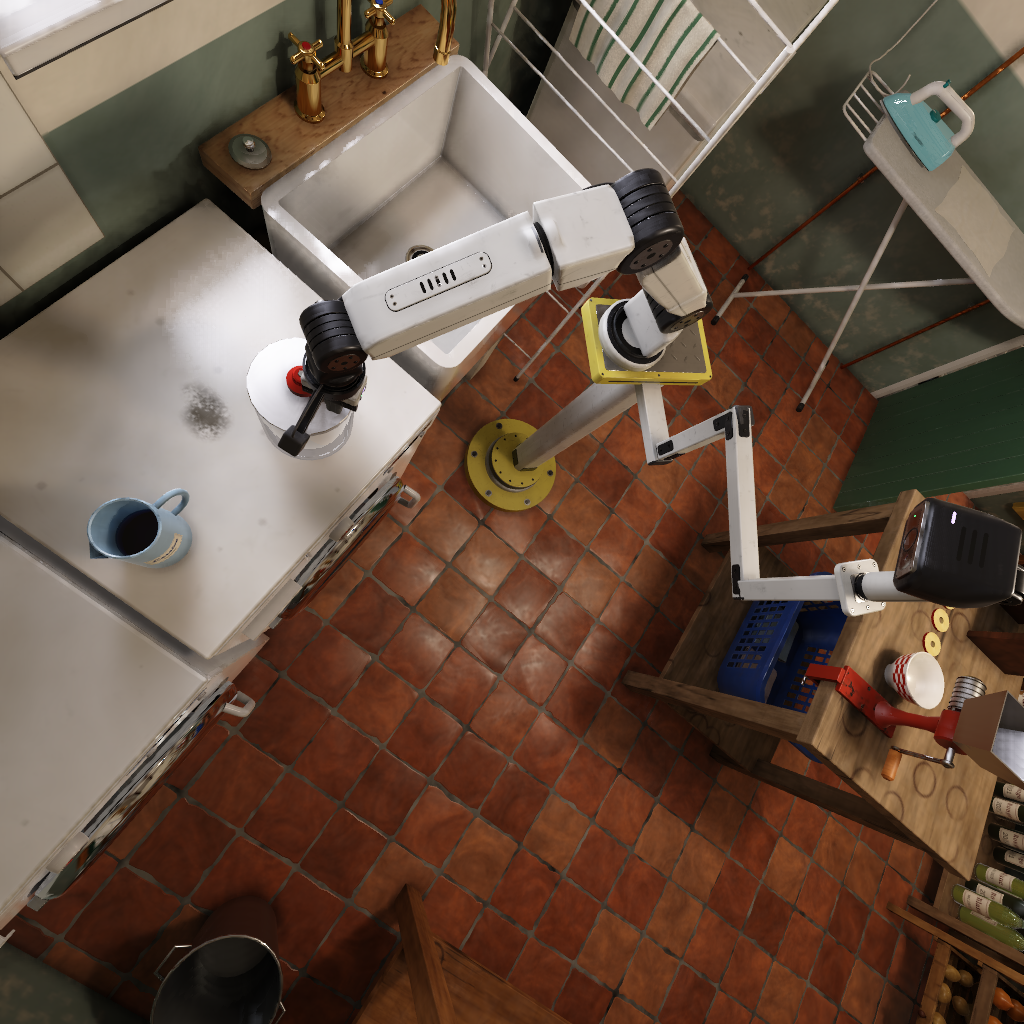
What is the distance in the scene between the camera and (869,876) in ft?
7.182

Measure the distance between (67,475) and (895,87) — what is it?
2722mm

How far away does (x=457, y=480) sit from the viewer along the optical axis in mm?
1851

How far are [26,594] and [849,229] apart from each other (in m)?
2.976

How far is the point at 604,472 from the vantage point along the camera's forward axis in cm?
207.0

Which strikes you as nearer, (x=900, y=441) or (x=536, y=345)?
(x=536, y=345)

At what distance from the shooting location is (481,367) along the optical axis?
1.940 m

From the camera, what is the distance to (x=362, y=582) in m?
1.681

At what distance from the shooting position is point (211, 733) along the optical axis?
147.1cm

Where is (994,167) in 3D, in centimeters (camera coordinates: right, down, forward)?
(173.8, -124.1, 178.6)

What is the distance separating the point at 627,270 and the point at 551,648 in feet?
5.040

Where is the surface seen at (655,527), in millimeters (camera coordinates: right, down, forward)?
(611, 66, 2112)

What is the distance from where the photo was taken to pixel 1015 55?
154.8 centimetres

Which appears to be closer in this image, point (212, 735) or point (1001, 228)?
point (212, 735)

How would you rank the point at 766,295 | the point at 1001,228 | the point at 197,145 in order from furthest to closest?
the point at 766,295 → the point at 1001,228 → the point at 197,145

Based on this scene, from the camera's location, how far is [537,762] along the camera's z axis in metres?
1.781

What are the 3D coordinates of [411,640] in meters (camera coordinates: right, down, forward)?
(-0.345, 0.441, 1.704)

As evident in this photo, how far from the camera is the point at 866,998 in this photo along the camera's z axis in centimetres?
208.2

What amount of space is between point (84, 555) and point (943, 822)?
6.278 ft

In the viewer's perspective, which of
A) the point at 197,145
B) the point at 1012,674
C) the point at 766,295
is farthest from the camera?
the point at 766,295

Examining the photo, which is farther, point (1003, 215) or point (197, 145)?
point (1003, 215)

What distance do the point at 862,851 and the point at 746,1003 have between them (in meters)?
0.814

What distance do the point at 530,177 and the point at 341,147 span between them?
0.447 metres
